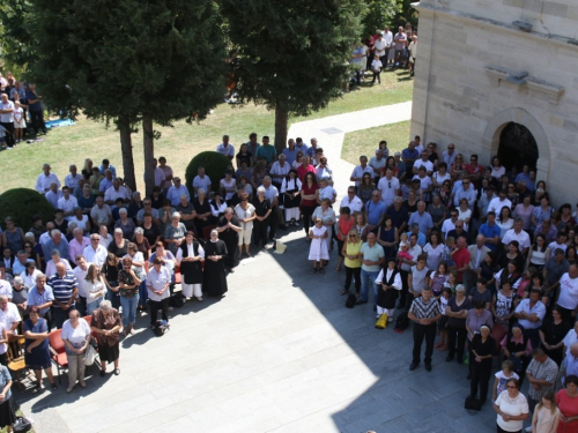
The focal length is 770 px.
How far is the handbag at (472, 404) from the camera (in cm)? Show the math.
Endpoints: (464, 403), (481, 403)
Actual size ≈ 27.6 cm
Size in the image = 481 - 464 = 17 px
Distance from the camera = focal length · actual size / size in the image = 770 · 27.6 / 17 = 1250.1 cm
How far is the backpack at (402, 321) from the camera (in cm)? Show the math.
Endpoints: (404, 311), (400, 332)
Actual size ≈ 40.6 cm
Size in the image = √((404 - 400)² + (332 - 311)²) = 21 px
Distance from the camera = focal length · actual size / size in the image = 770 · 40.6 / 21 = 1488.7 cm
